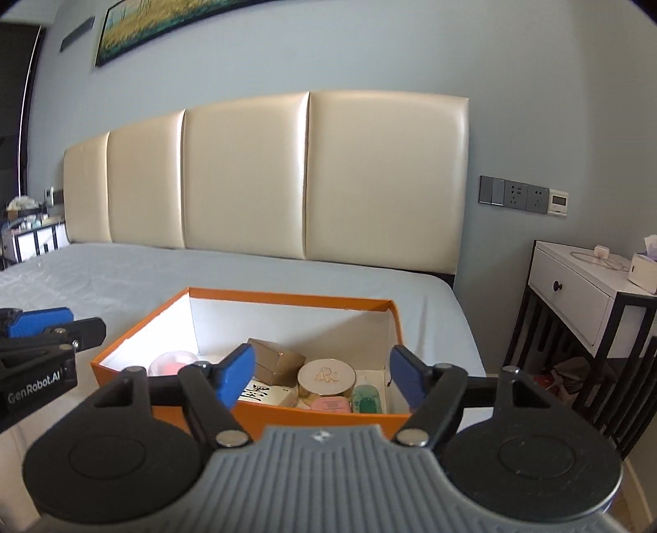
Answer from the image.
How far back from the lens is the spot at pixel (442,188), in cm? Roughly 78.8cm from the viewpoint.
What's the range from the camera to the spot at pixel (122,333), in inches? That's 19.5in.
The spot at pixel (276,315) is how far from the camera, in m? Its depth is about 0.419m.
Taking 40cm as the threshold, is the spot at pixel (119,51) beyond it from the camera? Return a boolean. true
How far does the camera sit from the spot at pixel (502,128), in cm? The spot at pixel (502,128) sits about 76.3cm away.
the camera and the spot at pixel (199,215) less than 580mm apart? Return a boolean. false
